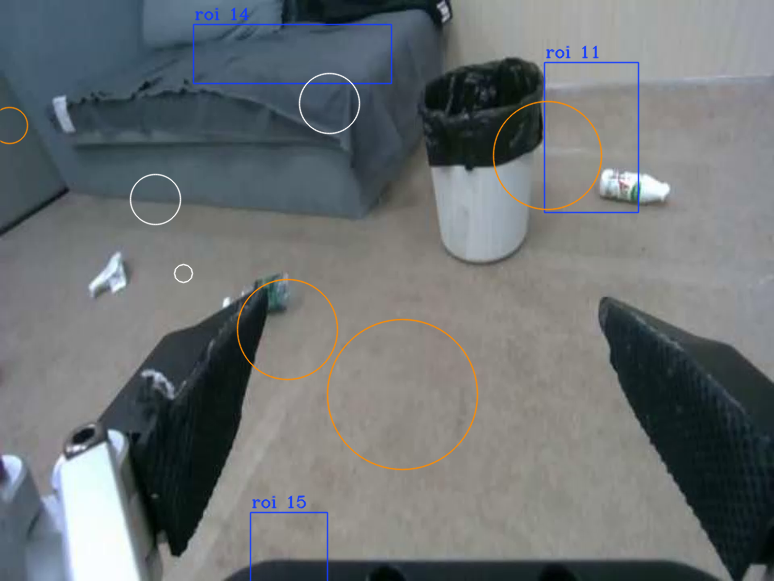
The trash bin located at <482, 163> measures 20 centimetres across.
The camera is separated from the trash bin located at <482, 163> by 74 centimetres.
